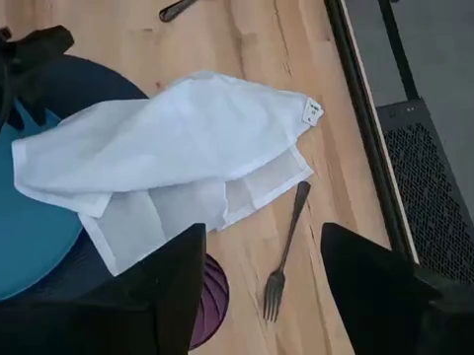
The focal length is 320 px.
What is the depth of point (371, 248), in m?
0.084
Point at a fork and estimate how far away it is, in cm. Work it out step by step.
Pixel: (283, 258)
Edge pixels: (266, 320), (301, 181)
Size in pixels = sqrt((301 - 266)^2 + (320 - 181)^2) = 143 px
Physical size ≈ 20.8 cm
Distance from the camera = focal length * physical size / size in pixels = 320 * 20.8 / 143 = 46.5 cm
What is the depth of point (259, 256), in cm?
45.8
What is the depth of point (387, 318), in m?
0.069
